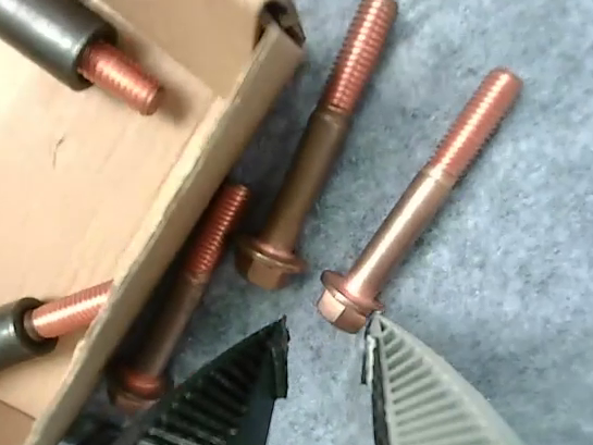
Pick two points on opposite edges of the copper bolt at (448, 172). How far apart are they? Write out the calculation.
Actual size ≈ 7.6 cm
Edges: (327, 319), (522, 84)
Apparent size = √((522 − 327)² + (319 − 84)²) = 305 px
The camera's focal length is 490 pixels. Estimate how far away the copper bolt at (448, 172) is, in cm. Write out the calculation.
Distance = focal length × actual size ÷ apparent size = 490 × 7.6 ÷ 305 = 12.2 cm
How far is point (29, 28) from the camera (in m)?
0.107
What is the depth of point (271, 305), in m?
0.146
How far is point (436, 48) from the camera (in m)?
0.121
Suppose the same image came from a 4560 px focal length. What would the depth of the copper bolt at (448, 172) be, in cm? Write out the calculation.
Distance = focal length × actual size ÷ apparent size = 4560 × 7.6 ÷ 305 = 113.6 cm
